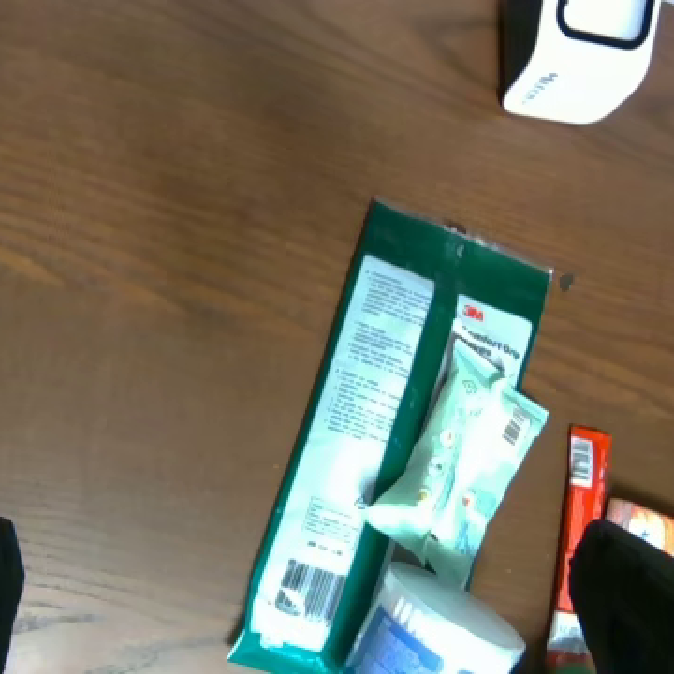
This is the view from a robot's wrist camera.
Horizontally speaking, is the red packet seen at (588, 440) between the barcode seen at (309, 590) and the left edge of the image?
=> no
If the camera panned left, would the red packet seen at (588, 440)'s distance from the centre of the view grow?
=> yes
